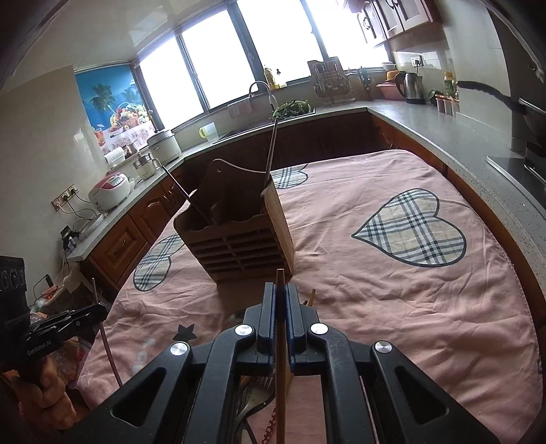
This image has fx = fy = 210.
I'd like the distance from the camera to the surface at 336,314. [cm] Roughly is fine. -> 24 centimeters
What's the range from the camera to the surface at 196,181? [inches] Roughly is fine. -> 65 inches
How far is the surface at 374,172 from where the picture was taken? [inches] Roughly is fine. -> 19 inches
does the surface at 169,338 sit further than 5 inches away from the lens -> yes
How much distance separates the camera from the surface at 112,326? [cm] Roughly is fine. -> 34 centimeters
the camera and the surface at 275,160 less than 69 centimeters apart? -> no
